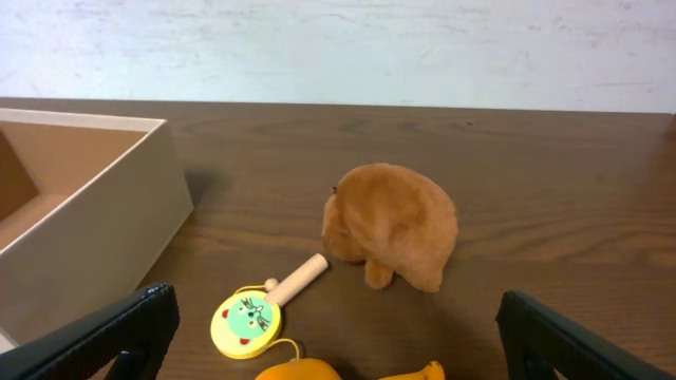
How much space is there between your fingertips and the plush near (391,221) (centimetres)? About 15.7 centimeters.
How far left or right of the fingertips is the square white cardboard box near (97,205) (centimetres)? 16.4 centimeters to the left.
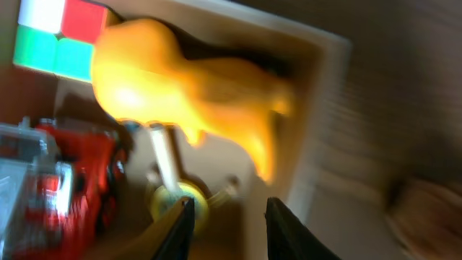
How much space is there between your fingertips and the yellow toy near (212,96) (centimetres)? About 7.5 centimeters.
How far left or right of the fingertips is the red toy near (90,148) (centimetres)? 9.9 centimeters to the left.
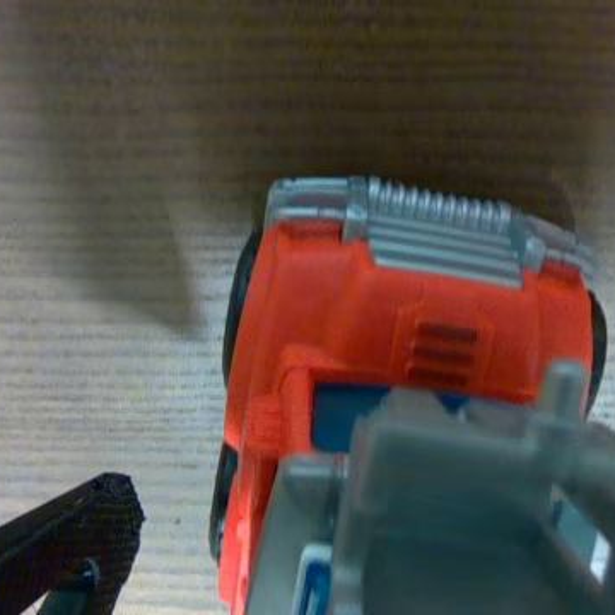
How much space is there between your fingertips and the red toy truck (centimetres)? About 4.2 centimeters.
